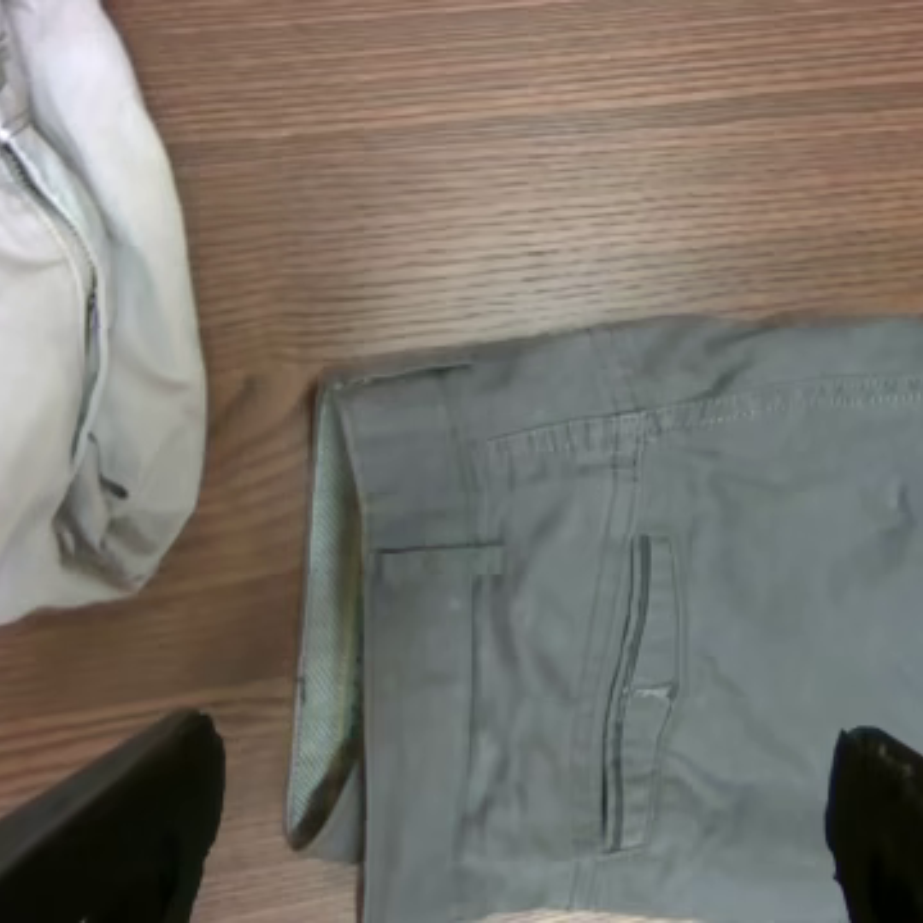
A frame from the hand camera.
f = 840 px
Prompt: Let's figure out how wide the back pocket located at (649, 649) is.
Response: 2.9 cm

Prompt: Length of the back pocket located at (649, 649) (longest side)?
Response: 14.0 cm

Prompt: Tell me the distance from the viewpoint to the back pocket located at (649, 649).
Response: 36.7 cm

